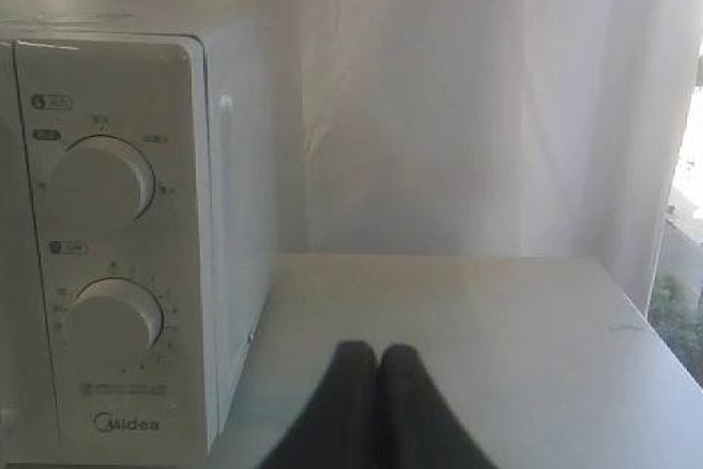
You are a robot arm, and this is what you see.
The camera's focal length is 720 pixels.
> Width of the round dial at (101, 186) please. Use mm.
50
